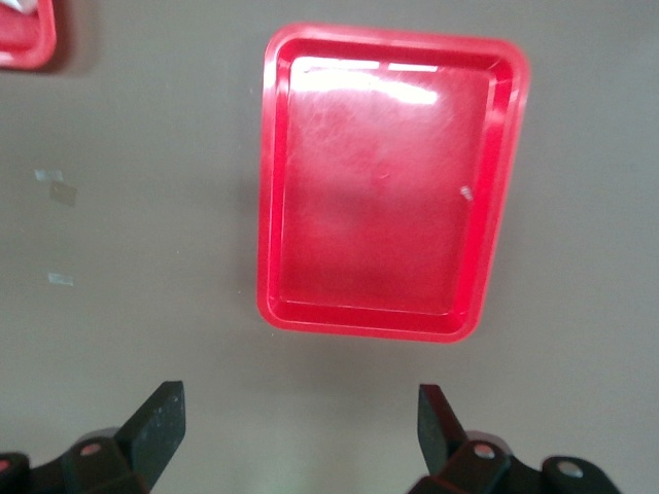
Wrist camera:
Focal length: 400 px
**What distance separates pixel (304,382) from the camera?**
approx. 53.7 cm

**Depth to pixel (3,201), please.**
approx. 47.8 cm

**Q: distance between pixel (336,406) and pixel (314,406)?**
approx. 3.0 cm

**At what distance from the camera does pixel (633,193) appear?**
approx. 45.1 cm

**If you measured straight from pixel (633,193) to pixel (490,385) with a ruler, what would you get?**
approx. 29.0 cm

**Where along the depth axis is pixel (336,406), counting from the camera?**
approx. 54.6 cm

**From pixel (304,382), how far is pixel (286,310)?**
approx. 11.6 cm

